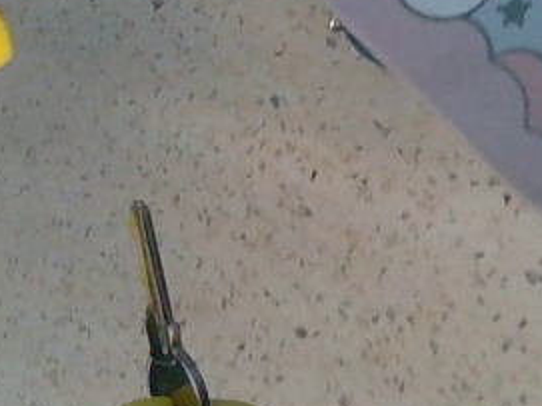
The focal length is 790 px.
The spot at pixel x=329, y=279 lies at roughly 24.1 centimeters from the camera.
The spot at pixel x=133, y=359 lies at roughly 28.3 centimeters from the camera.
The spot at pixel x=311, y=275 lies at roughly 24.4 centimeters from the camera.
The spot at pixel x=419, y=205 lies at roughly 22.7 centimeters from the camera.
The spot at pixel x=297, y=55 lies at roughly 25.5 centimeters from the camera.
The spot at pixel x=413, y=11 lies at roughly 14.9 centimeters from the camera.
